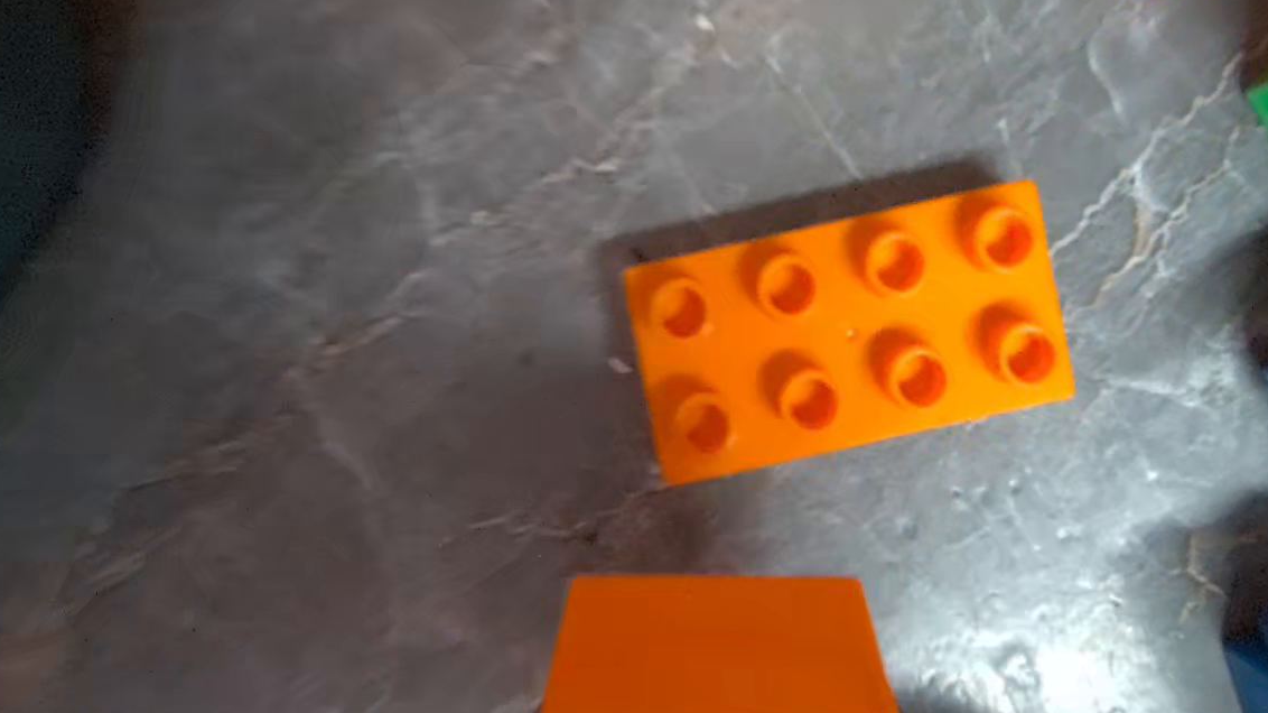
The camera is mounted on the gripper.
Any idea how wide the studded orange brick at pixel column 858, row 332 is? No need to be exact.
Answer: 3 centimetres
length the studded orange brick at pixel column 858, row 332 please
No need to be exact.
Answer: 6 centimetres
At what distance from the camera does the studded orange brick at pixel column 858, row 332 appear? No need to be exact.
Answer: 11 centimetres
